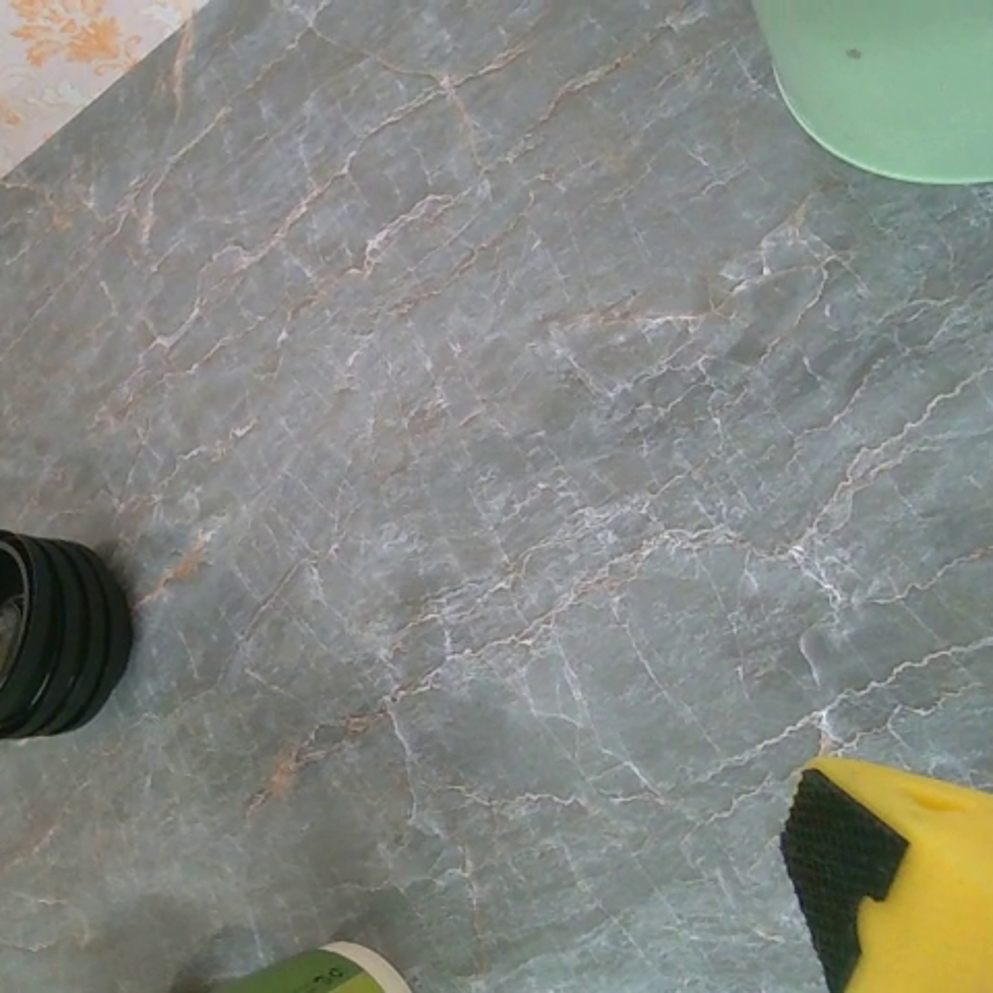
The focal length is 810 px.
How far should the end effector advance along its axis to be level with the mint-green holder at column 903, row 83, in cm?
11.7
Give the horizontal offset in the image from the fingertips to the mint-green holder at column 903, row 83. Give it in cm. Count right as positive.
10.7
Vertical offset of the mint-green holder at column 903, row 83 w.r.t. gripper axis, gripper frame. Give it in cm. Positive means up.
7.6
